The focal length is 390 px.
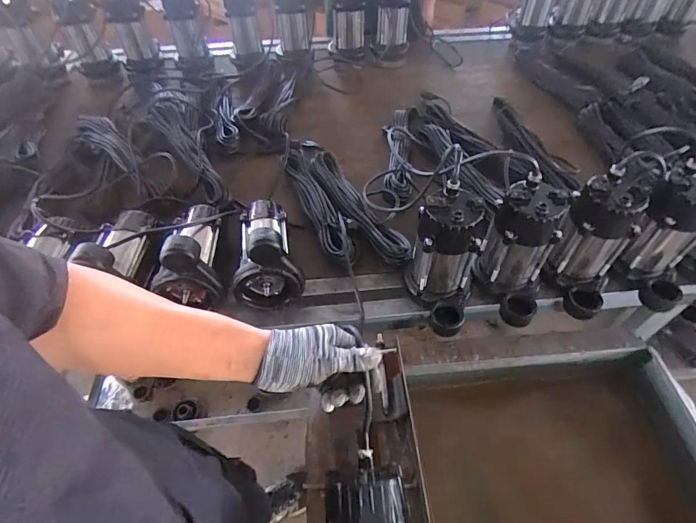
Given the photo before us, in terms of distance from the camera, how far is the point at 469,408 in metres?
0.731

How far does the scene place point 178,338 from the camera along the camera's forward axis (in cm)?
40.7

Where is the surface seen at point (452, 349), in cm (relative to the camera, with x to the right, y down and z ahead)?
(17.4, 14.6, 65.7)

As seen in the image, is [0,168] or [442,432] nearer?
[442,432]

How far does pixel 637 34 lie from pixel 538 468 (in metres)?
1.309

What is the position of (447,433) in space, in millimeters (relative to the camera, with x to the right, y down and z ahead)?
(183, 315, 721)

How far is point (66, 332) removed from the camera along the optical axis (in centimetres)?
37.1

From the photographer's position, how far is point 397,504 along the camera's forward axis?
0.409 m

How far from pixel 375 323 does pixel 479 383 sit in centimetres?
21.7

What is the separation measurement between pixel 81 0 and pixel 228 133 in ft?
1.784

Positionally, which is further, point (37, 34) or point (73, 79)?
point (73, 79)

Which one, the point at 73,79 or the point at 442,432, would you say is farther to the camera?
the point at 73,79

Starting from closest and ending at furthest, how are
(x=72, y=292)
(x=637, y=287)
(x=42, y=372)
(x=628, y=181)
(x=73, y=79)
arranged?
(x=42, y=372) < (x=72, y=292) < (x=628, y=181) < (x=637, y=287) < (x=73, y=79)

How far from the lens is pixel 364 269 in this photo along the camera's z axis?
2.520 ft

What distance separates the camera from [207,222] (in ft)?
2.366

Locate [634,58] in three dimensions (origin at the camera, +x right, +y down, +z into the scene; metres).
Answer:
(0.786, -0.555, 1.077)

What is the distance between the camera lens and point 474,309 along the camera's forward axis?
2.308ft

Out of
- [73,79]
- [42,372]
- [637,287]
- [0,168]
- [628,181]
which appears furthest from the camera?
[73,79]

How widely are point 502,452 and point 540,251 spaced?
371 mm

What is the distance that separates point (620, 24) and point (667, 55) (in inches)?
8.76

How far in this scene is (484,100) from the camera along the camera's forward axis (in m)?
1.150

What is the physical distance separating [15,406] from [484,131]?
108.5cm

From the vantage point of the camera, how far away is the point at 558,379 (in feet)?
2.383
